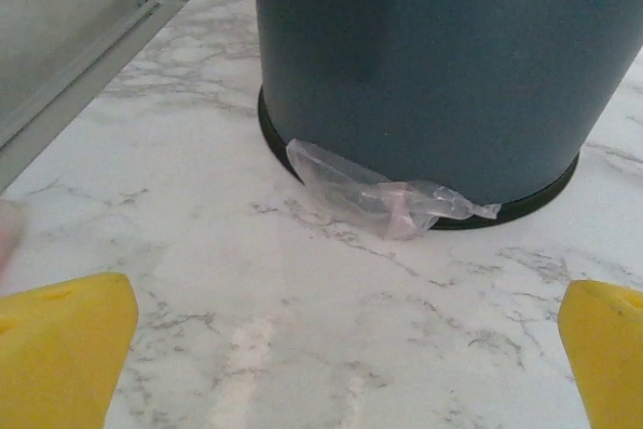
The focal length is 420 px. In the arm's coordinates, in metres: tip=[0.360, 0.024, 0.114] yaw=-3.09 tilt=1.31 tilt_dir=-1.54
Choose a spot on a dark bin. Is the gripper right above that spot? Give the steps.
Dark bin: at (451, 50)
Where the gripper would land: (330, 426)
Error right in the picture: about 0.038 m
Error up in the picture: about 0.099 m
Picture right, in the arm's axes = (cos(yaw), sin(yaw)) = (cos(-3.09), sin(-3.09)) = (-0.999, -0.052)
Picture up, in the arm's axes = (-sin(yaw), cos(yaw)) = (0.052, -0.999)
Move = error right * picture right + error up * picture up = 0.038 * (-0.999, -0.052) + 0.099 * (0.052, -0.999) = (-0.033, -0.101) m
Goal = tip + move = (0.360, 0.024) + (-0.033, -0.101) = (0.327, -0.077) m
Distance to move = sqrt((-0.033)^2 + (-0.101)^2) = 0.106 m
Lined up (within 0.02 m)? 0.106 >= 0.02, so no
